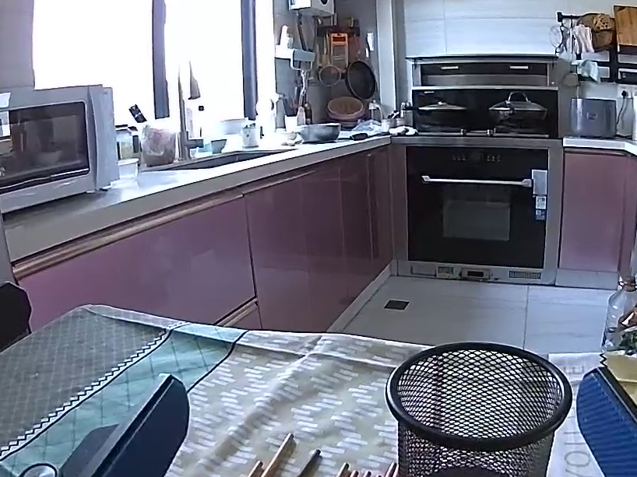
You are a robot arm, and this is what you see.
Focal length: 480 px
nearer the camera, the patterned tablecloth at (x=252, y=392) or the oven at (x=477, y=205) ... The patterned tablecloth.
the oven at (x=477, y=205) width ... 0.87 m.
